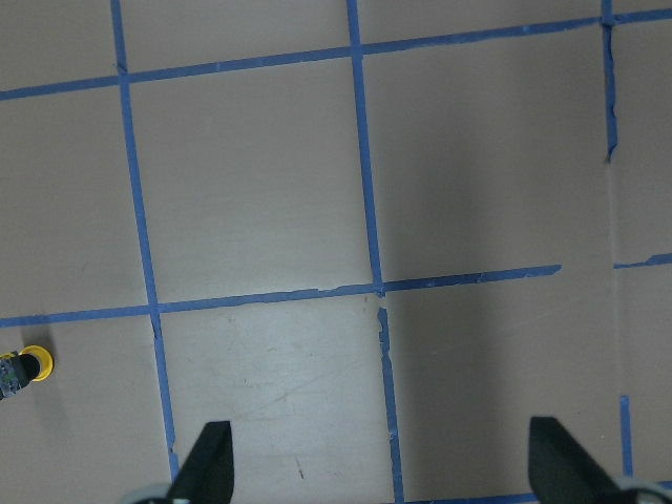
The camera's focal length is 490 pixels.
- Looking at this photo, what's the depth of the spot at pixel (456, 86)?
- about 48.5 cm
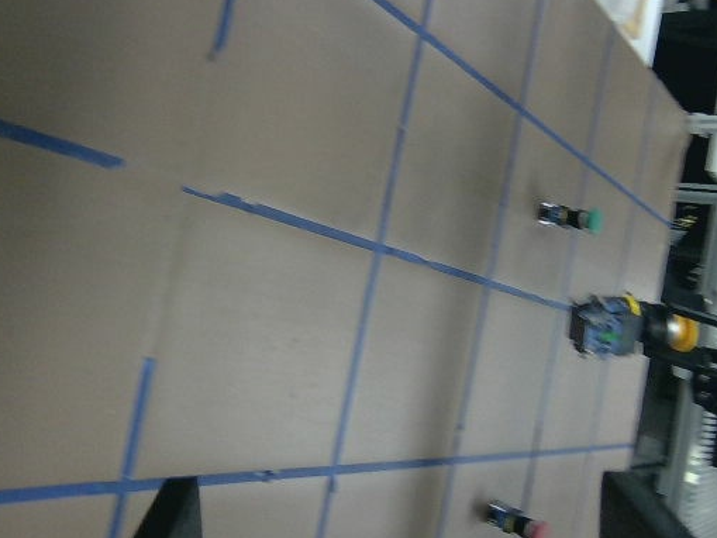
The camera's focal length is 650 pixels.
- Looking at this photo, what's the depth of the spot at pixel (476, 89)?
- about 80.2 cm
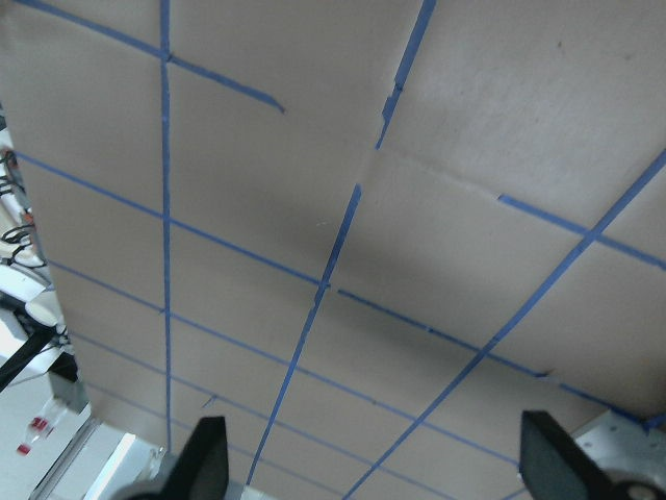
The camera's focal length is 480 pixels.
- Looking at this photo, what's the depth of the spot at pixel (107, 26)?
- about 50.6 cm
